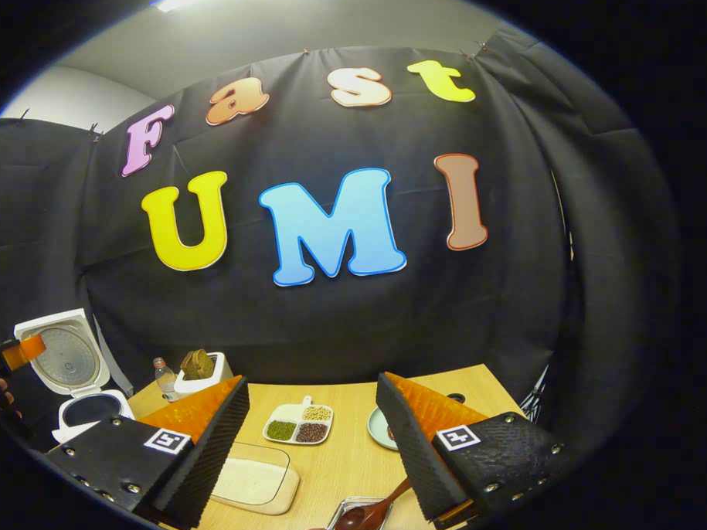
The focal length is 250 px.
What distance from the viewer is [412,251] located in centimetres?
63.1

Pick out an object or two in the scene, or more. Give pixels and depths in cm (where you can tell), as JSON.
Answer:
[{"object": "pale green plate", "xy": [378, 428], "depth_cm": 43.0}, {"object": "toaster", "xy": [204, 384]}, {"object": "worktop", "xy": [341, 463]}, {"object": "small clear holder", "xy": [356, 503]}]

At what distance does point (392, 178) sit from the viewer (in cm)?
61.6

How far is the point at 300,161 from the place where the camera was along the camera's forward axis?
2.008ft

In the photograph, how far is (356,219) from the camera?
622 mm

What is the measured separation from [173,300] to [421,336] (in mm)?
768

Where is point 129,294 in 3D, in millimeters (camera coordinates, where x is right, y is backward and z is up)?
(-752, -582, -109)

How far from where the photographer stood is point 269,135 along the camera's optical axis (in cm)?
60.4

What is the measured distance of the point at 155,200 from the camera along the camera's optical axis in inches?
22.82

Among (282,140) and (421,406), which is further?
(282,140)

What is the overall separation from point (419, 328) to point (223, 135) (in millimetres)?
875

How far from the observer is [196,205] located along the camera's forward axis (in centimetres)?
61.2

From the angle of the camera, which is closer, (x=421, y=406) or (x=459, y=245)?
(x=421, y=406)

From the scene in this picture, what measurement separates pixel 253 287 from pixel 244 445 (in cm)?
47.5

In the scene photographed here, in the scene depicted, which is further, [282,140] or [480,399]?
[282,140]

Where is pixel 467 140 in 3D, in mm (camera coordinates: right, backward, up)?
(361, -604, 418)

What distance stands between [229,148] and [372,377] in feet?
2.908

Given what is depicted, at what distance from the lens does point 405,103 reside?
1.967ft
